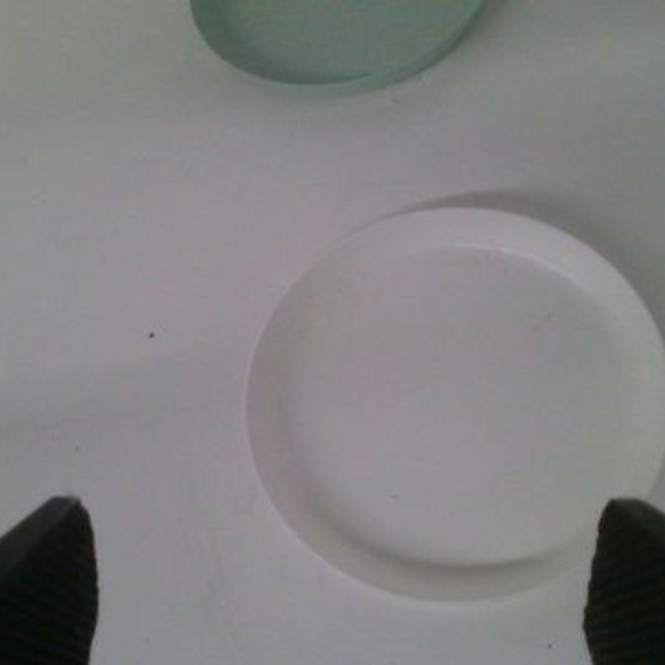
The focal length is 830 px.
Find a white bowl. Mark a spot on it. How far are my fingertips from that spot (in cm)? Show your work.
Where the fingertips would meet: at (344, 554), depth ≈ 11.9 cm
White bowl: at (462, 392), depth ≈ 39.3 cm
Ahead = object depth − fingertip depth = 39.3 − 11.9 = 27.4 cm
Right of the fingertips ≈ 7.1 cm
Down from the fingertips ≈ -0.3 cm
Straight-line distance = √(ahead² + right² + down²) = √(27.4² + 7.1² + (-0.3)²) = 28.3 cm
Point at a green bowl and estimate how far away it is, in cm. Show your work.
Position in the image: (335, 36)
Edges: (207, 46), (455, 46)
Size in the image = 455 − 207 = 248 px
True size ≈ 14.5 cm
Depth = focal length × true size / size in the image = 830 × 14.5 / 248 = 48.5 cm
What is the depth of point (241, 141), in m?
0.48
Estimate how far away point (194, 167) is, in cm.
48.2
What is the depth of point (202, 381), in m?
0.43
